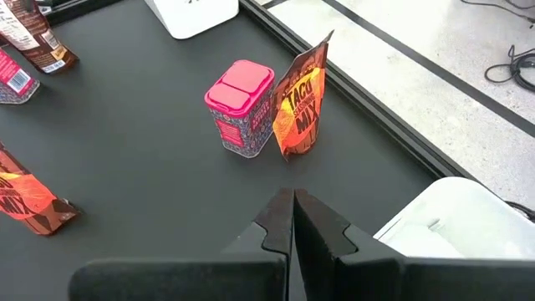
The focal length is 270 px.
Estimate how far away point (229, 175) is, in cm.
30.1
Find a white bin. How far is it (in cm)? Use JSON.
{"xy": [186, 16], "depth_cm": 41.2}
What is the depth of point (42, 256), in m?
0.270
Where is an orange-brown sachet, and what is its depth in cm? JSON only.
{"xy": [298, 94], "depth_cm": 25.2}
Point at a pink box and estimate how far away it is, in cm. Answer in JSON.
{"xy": [238, 96], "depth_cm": 25.0}
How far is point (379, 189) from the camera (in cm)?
27.7
